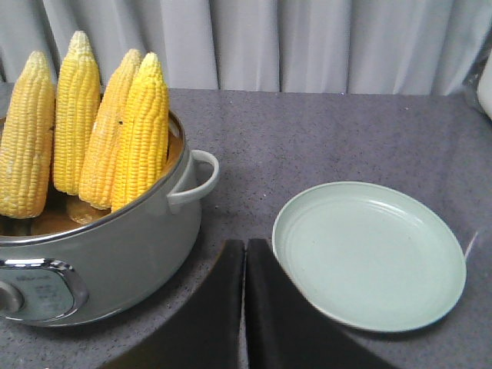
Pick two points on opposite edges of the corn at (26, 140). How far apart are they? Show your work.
Physical span ≈ 17.9 cm
Edge pixels: (21, 218), (32, 53)
Span in the image = √((32 - 21)² + (218 - 53)²) = 165 px
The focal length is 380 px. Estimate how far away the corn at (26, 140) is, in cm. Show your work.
Depth = focal length · physical span / span in the image = 380 · 17.9 / 165 = 41.2 cm
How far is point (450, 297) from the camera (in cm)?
36.5
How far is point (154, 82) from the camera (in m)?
0.387
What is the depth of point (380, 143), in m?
0.612
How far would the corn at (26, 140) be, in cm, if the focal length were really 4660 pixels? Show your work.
Depth = focal length · physical span / span in the image = 4660 · 17.9 / 165 = 505.5 cm
